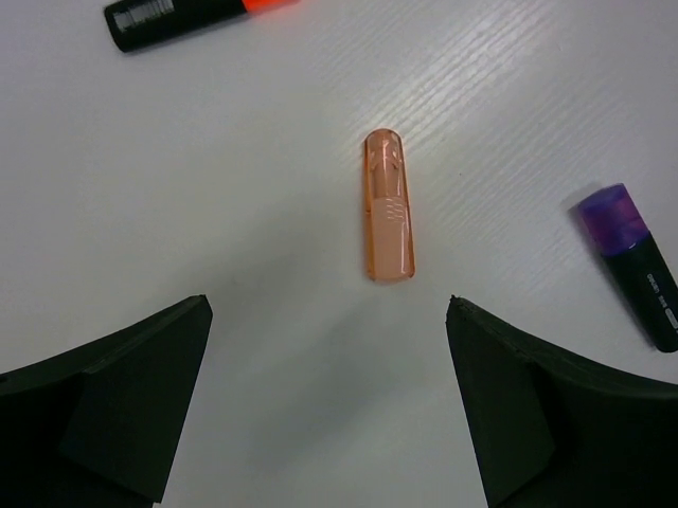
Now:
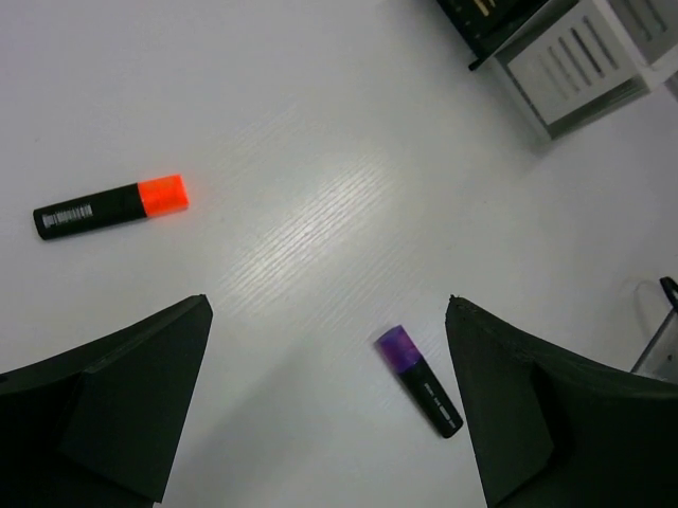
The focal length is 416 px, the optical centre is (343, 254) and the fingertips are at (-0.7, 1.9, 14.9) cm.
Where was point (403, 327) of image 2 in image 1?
[625, 187]
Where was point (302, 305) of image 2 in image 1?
[466, 148]
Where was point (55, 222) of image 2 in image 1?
[131, 24]
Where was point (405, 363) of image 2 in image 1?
[619, 242]
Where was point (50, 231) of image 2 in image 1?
[127, 37]
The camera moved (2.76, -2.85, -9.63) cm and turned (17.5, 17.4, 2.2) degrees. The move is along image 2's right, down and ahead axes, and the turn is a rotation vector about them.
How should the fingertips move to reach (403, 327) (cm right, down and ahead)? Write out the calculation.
Match in image 1: (625, 187)
Lens distortion: small
Corrected for the turn = (625, 187) rotated by (-17.5, -17.4, -2.2) degrees = (467, 309)
Disparity in x = 467 − 403 = 64 px
Pixels from centre = 467 − 343 = 124 px
Depth = (focal length × move right − pixels from centre × move ahead) ÷ disparity = (416 × 2.76 − 124 × (-9.63)) ÷ 64 = (1148.16 − (-1194.12)) ÷ 64 = 2342.28 ÷ 64 = 36.6 cm
Right of the camera = (x − centre x) × depth ÷ focal length = (403 − 343) × 36.6 ÷ 416 = 5.3 cm
Down from the camera = (y − centre y) × depth ÷ focal length = (327 − 254) × 36.6 ÷ 416 = 6.4 cm
From the fingertips = (right, down, depth) − fingertips = (5.3, 6.4, 36.6) − (-0.7, 1.9, 14.9) = (6.0, 4.5, 21.7) cm
Between the fingers? no
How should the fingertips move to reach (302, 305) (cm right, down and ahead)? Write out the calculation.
Match in image 1: (466, 148)
Lens distortion: small
Corrected for the turn = (466, 148) rotated by (-17.5, -17.4, -2.2) degrees = (332, 278)
Disparity in x = 332 − 302 = 30 px
Pixels from centre = 332 − 343 = -11 px
Depth = (focal length × move right − pixels from centre × move ahead) ÷ disparity = (416 × 2.76 − (-11) × (-9.63)) ÷ 30 = (1148.16 − 105.93) ÷ 30 = 1042.23 ÷ 30 = 34.7 cm
Right of the camera = (x − centre x) × depth ÷ focal length = (302 − 343) × 34.7 ÷ 416 = -3.4 cm
Down from the camera = (y − centre y) × depth ÷ focal length = (305 − 254) × 34.7 ÷ 416 = 4.3 cm
From the fingertips = (right, down, depth) − fingertips = (-3.4, 4.3, 34.7) − (-0.7, 1.9, 14.9) = (-2.7, 2.4, 19.8) cm
Between the fingers? no
